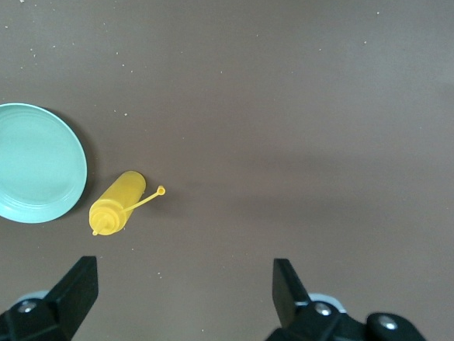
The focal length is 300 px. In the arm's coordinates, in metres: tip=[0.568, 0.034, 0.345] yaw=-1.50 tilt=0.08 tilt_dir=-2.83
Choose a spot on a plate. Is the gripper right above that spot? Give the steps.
Plate: pixel (23, 161)
Spot straight below the gripper: (195, 152)
Error right in the image ≈ -0.287 m
Error up in the image ≈ -0.012 m
Image right, in the arm's axes = (cos(yaw), sin(yaw)) = (cos(-1.50), sin(-1.50)) = (0.071, -0.997)
Image up, in the arm's axes = (-sin(yaw), cos(yaw)) = (0.997, 0.071)
Move = error right × image right + error up × image up = -0.287 × (0.071, -0.997) + (-0.012) × (0.997, 0.071) = (-0.032, 0.285) m
New position = tip + move = (0.568, 0.034) + (-0.032, 0.285) = (0.536, 0.319) m
Length of the move = √((-0.032)² + 0.285²) = 0.287 m
Lined up (within 0.02 m)? 0.287 ≥ 0.02, so no
